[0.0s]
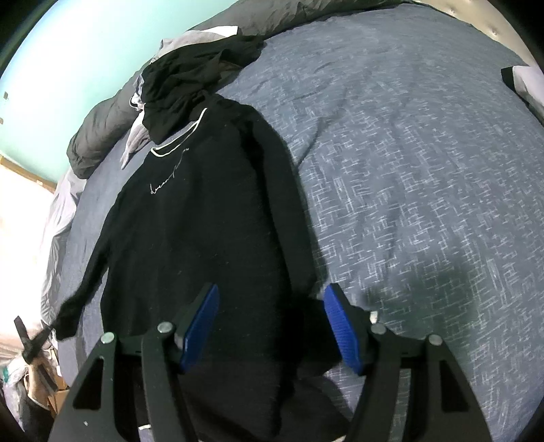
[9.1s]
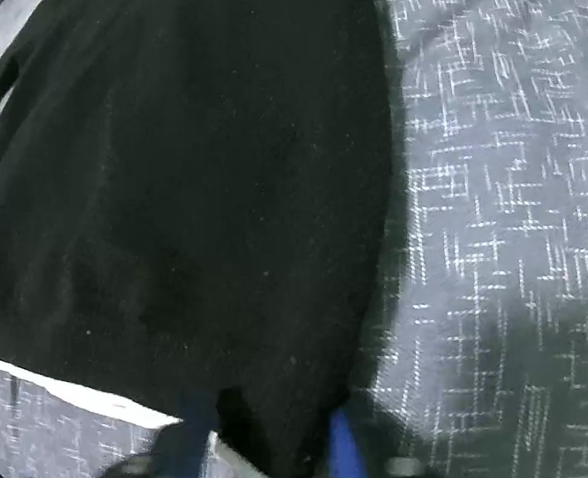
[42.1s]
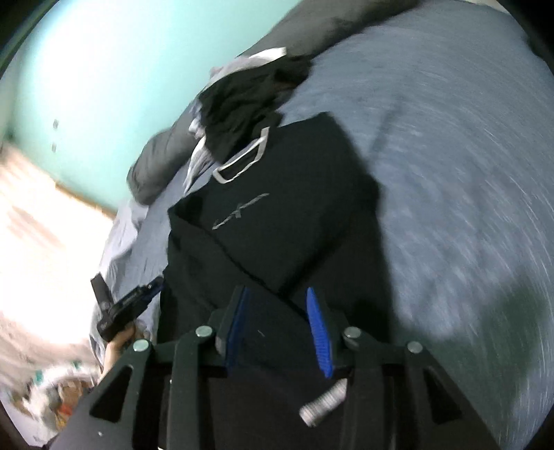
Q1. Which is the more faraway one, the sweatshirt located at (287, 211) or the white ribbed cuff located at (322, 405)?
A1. sweatshirt

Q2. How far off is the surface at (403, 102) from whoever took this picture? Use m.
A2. 0.209

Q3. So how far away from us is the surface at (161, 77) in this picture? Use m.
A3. 0.793

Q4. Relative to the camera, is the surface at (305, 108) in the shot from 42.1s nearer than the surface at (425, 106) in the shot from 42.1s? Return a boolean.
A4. False

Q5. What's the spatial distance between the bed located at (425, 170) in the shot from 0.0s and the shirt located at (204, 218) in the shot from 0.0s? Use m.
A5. 0.258

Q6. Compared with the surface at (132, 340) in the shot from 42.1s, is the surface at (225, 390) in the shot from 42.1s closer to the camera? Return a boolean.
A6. True

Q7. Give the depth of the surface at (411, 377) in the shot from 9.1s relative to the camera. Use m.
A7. 0.112

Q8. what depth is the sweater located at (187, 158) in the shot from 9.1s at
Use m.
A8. 0.171

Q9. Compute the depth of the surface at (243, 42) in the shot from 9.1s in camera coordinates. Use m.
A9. 0.184

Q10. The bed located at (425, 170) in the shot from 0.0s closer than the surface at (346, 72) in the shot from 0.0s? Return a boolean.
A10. True

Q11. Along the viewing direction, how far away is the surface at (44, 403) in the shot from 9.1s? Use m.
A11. 0.180

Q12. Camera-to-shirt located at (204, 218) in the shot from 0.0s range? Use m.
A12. 0.238

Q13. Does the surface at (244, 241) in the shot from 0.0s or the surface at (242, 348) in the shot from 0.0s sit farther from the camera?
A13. surface at (244, 241) in the shot from 0.0s

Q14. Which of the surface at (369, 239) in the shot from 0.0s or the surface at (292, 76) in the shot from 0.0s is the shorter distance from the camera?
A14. surface at (369, 239) in the shot from 0.0s

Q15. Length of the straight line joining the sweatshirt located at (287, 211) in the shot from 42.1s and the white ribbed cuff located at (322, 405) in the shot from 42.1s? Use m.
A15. 0.200

